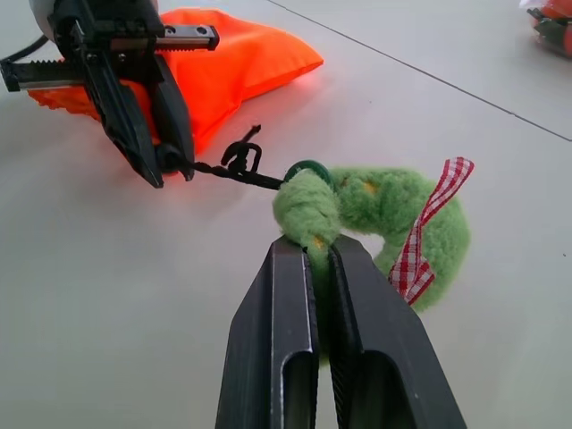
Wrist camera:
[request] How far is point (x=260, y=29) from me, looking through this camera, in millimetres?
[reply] 265 mm.
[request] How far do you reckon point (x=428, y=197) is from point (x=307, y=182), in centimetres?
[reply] 4 cm.
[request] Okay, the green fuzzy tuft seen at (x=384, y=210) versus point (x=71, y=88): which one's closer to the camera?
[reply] The green fuzzy tuft seen at (x=384, y=210).
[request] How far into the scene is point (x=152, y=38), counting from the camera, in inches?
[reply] 7 in.
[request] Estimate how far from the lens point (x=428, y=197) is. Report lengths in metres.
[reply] 0.11 m.
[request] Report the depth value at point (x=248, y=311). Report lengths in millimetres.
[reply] 66 mm.
